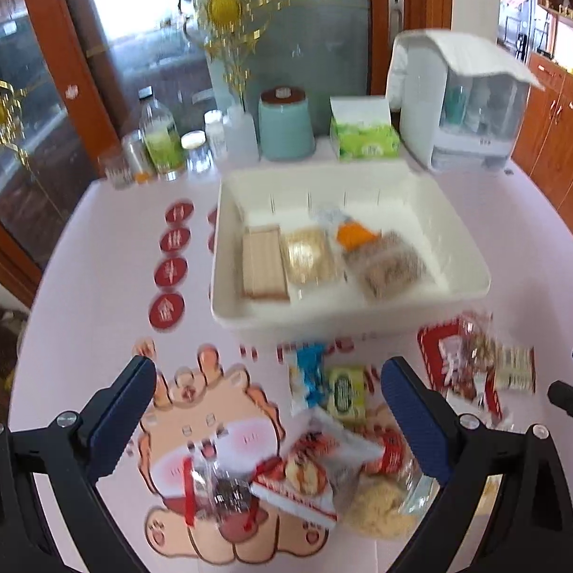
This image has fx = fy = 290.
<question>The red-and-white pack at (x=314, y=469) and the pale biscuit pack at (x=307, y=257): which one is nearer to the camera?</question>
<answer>The red-and-white pack is closer.</answer>
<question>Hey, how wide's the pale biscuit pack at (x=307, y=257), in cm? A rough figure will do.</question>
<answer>6cm, roughly.</answer>
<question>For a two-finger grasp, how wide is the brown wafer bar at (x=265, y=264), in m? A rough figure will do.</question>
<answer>0.06m</answer>
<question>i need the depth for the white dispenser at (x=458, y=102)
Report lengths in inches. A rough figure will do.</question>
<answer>Close to 15in.</answer>
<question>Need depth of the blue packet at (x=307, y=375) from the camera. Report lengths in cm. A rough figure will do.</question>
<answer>About 29cm from the camera.</answer>
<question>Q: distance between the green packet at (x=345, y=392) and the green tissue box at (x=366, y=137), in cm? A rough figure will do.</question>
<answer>roughly 46cm</answer>
